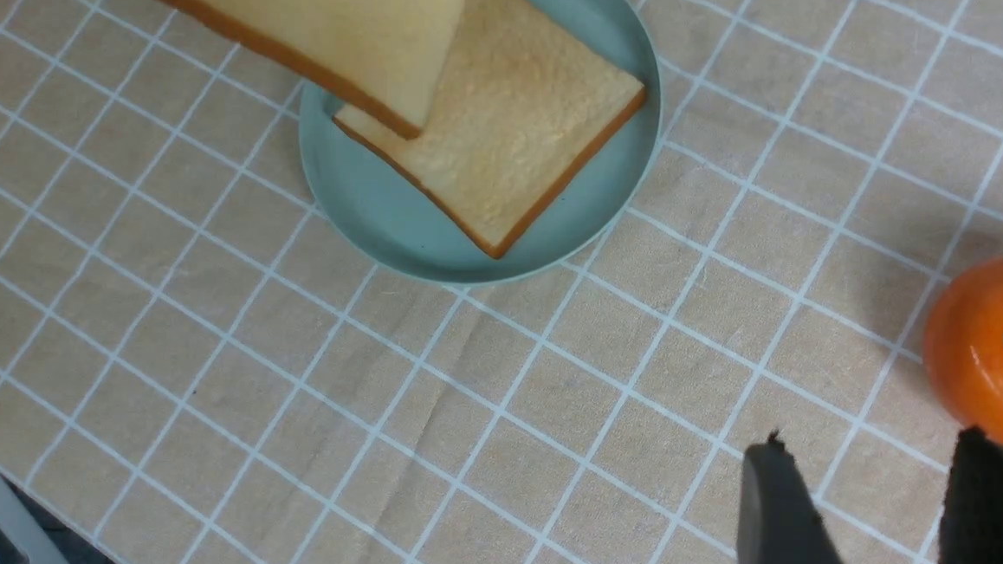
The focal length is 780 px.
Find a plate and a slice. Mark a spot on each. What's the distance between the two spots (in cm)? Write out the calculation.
Plate: at (376, 207), depth ≈ 41.6 cm
Slice: at (533, 100), depth ≈ 37.8 cm
Difference in the image plane ≈ 9.7 cm
Depth difference = 41.6 - 37.8 = 3.8 cm
Total distance = √(difference in the image plane² + depth difference²) = √(9.7² + 3.8²) = 10.4 cm
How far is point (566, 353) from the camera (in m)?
0.387
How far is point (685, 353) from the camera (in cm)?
38.0
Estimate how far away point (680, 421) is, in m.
0.372
